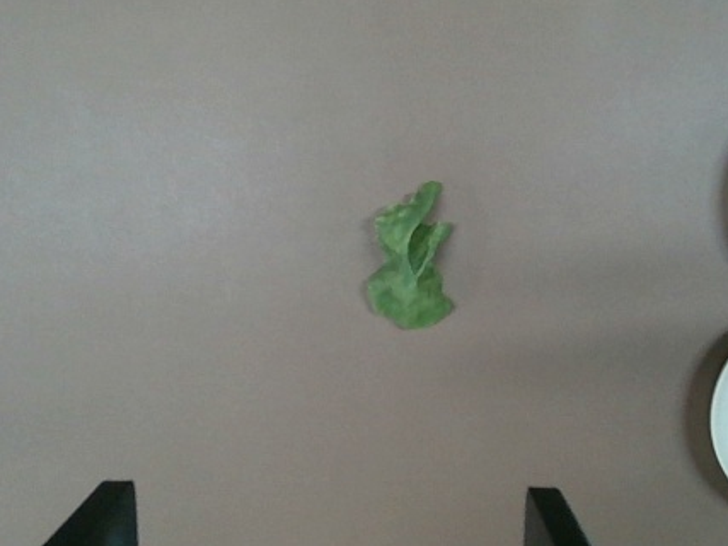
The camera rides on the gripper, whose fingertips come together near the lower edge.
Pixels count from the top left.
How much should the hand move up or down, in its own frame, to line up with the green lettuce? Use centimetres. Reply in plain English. Go 0.6 cm up.
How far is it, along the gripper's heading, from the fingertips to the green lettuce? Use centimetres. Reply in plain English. About 39.6 cm along the axis.
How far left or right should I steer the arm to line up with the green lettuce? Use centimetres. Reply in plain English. Roughly 3.9 cm to the right for the green lettuce.
